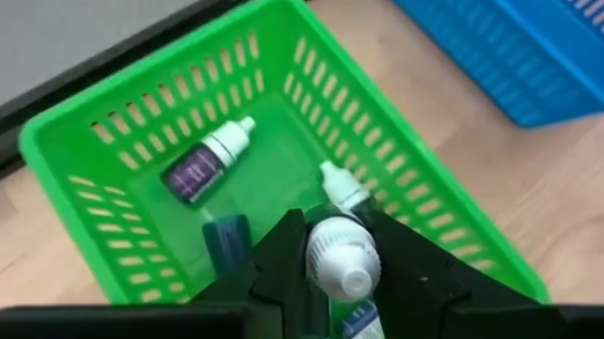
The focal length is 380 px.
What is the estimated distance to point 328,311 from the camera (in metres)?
0.143

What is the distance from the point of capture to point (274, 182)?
0.582ft

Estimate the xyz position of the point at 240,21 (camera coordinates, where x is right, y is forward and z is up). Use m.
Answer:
(-0.024, 0.141, 0.056)

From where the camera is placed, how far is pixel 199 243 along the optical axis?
165mm

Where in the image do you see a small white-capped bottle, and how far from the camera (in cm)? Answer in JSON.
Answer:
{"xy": [341, 257], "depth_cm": 8.2}

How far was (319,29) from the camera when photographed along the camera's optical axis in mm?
142

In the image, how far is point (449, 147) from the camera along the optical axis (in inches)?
7.71

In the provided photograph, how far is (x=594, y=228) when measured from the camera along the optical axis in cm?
19.2

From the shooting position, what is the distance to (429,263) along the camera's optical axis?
73mm

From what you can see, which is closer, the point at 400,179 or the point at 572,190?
the point at 400,179

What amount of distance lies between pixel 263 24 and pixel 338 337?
0.133 metres

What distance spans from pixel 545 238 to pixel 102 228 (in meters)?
0.198

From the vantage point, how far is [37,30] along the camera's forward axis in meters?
1.075

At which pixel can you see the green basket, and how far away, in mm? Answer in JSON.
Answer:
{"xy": [147, 119], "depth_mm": 147}

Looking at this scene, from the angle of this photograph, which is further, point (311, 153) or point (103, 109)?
point (311, 153)

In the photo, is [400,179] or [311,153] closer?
[400,179]

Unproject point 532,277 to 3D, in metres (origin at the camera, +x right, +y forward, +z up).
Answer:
(0.076, 0.125, -0.036)

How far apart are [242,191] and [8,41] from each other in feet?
4.149

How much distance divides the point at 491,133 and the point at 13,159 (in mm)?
234
